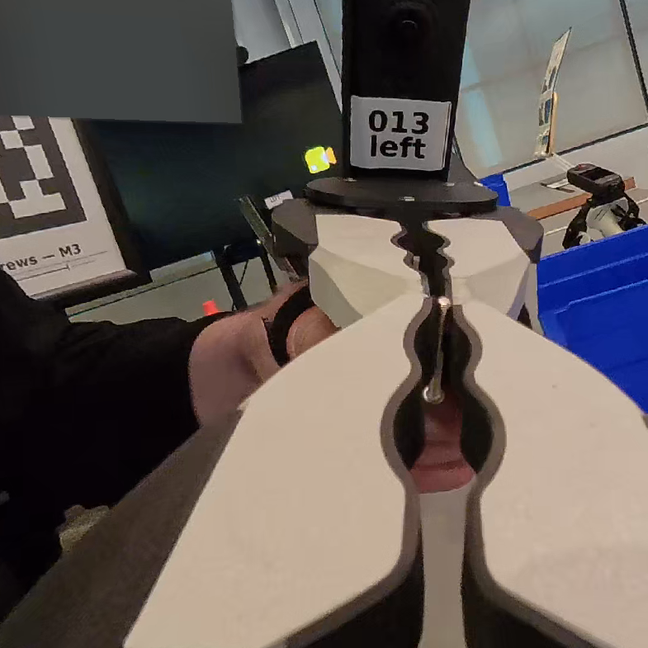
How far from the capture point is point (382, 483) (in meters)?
0.083

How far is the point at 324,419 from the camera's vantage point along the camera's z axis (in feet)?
0.312

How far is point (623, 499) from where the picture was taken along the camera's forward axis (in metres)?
0.075

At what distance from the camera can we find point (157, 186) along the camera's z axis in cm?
428.5

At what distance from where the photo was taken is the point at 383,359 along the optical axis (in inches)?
4.19

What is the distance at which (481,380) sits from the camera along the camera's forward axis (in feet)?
0.326
